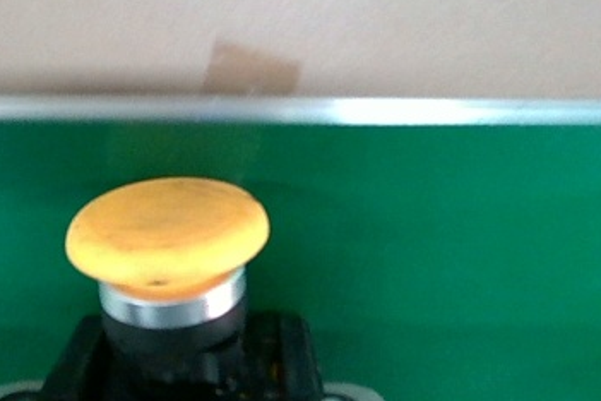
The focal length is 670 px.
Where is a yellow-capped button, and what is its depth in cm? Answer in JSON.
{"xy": [161, 240], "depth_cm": 11.6}
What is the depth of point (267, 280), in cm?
15.2
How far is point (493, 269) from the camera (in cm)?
15.1
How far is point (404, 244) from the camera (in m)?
0.150
